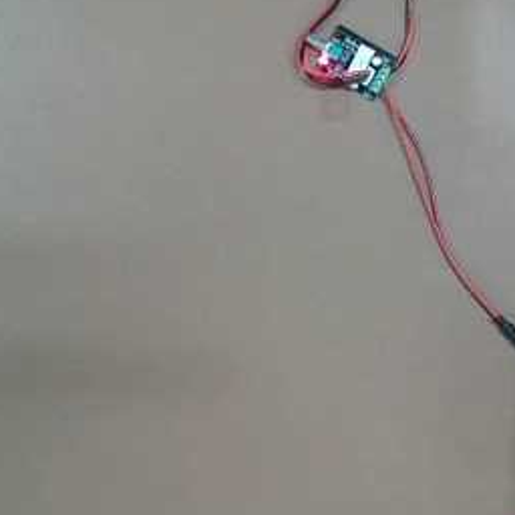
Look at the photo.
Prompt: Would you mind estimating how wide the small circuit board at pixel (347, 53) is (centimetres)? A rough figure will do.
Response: 3

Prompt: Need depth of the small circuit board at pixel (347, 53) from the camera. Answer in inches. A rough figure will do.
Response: 22

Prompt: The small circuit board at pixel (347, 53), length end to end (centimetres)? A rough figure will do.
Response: 5

